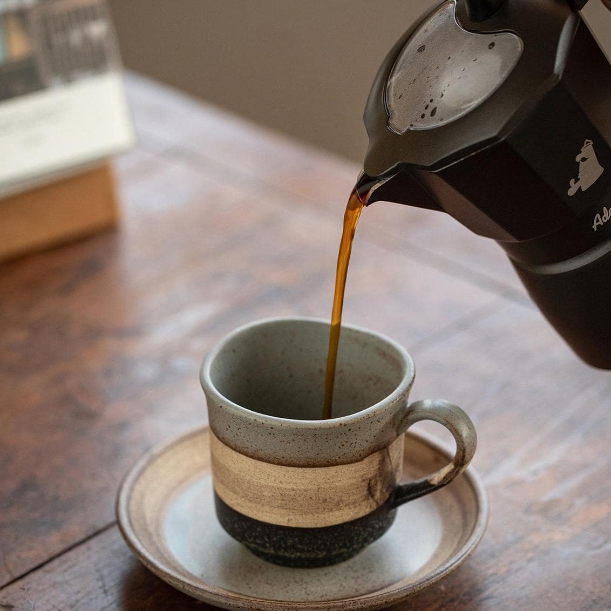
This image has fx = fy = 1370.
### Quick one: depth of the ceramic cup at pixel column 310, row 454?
Estimated at 49.5 cm.

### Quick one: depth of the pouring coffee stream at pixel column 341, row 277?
Estimated at 52.3 cm.

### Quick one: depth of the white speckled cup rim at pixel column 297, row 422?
Estimated at 49.0 cm.

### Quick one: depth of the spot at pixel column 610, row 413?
Estimated at 64.0 cm.

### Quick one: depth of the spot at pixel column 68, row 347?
Estimated at 71.4 cm.

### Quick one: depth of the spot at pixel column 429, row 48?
Estimated at 46.0 cm.

